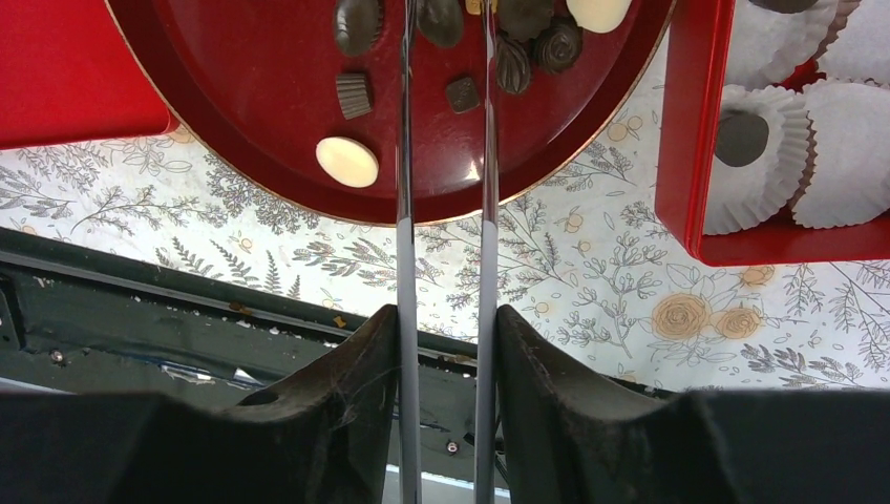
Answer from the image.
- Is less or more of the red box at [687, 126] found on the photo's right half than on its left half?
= more
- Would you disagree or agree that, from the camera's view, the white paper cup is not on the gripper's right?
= disagree
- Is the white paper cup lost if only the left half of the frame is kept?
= yes
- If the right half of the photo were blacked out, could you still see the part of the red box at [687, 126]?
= no
